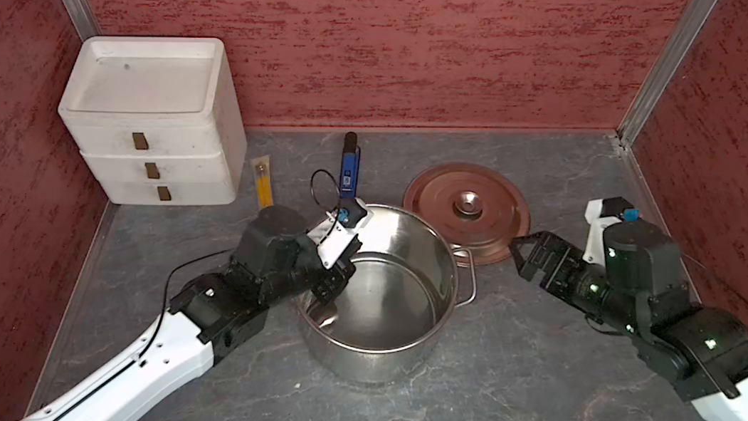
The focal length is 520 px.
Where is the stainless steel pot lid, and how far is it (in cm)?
(480, 208), 106.9 cm
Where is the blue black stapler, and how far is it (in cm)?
(351, 152), 113.6 cm
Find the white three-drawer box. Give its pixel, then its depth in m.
(153, 120), 0.914 m
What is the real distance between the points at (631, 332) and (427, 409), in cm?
40.7
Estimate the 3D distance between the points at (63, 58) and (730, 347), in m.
1.100
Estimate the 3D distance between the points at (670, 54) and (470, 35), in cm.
41.9
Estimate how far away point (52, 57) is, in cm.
94.7
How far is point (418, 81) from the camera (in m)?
1.160
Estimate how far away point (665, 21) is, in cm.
104.5
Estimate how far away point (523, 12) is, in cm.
102.7
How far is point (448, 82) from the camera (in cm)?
116.1
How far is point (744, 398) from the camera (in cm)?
44.8
